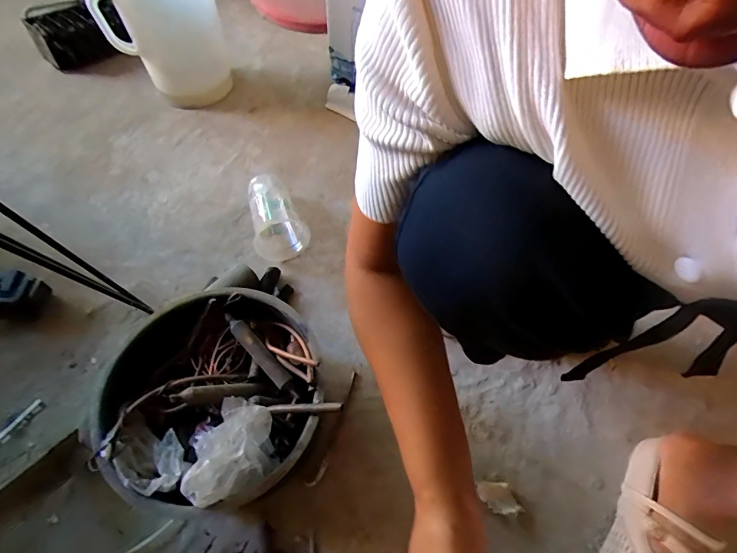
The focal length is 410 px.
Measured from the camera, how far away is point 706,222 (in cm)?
19.6

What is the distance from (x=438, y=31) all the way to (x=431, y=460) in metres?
0.302

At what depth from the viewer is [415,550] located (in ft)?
1.054

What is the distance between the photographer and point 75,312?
0.599 meters

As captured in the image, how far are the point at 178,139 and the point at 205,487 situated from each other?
687 mm

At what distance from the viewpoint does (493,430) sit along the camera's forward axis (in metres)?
0.546

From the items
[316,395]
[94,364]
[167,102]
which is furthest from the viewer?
[167,102]

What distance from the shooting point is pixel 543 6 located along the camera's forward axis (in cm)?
17.5

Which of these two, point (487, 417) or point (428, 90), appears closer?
point (428, 90)

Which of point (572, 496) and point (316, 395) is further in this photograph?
point (572, 496)

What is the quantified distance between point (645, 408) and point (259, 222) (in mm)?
608

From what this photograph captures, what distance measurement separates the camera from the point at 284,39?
1.009 metres

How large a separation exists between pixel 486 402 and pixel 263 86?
791 mm

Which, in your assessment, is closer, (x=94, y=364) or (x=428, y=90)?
(x=428, y=90)

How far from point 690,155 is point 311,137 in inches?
29.22

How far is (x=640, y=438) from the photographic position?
541mm

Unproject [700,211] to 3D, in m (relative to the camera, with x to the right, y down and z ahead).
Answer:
(0.157, -0.031, 0.194)

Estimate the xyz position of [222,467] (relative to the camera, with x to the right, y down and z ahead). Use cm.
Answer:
(-13.3, 17.4, 37.4)

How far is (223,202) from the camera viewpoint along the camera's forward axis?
0.732 meters

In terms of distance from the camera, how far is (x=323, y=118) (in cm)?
87.5

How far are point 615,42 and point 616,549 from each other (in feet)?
1.663

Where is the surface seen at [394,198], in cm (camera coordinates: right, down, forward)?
(1.8, -5.5, 28.9)

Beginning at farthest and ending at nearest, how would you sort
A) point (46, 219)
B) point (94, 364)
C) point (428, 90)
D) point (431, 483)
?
1. point (46, 219)
2. point (94, 364)
3. point (431, 483)
4. point (428, 90)
